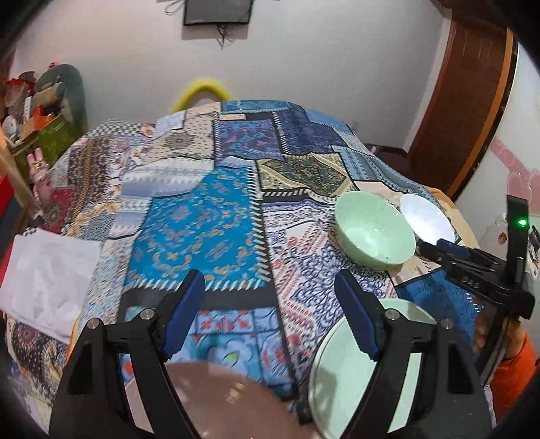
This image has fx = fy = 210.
(1) Based on this photo, what's the distance between point (214, 361) and point (320, 242)?
A. 413 millimetres
B. 205 millimetres
C. 102 millimetres
Solution: B
(2) From where this photo was taken, how far away is point (214, 361)?
A. 543 millimetres
B. 310 millimetres
C. 177 millimetres
Solution: C
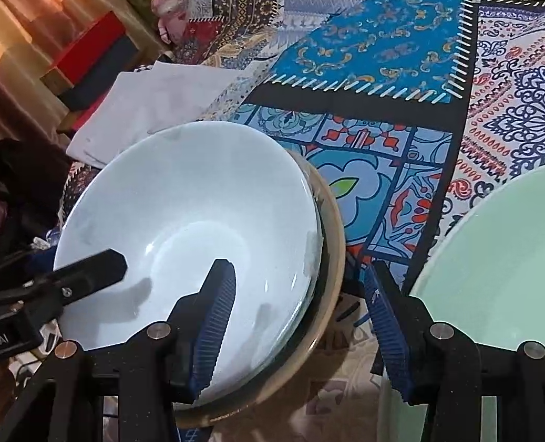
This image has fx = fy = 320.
(3) Based on this photo, what's the distance between point (458, 88) and point (240, 391)?
A. 229 millimetres
B. 819 millimetres
C. 433 millimetres
D. 1548 millimetres
Solution: A
(4) From where this photo was taken, how far away is point (240, 391)?
A. 105 millimetres
B. 181 millimetres
Solution: A
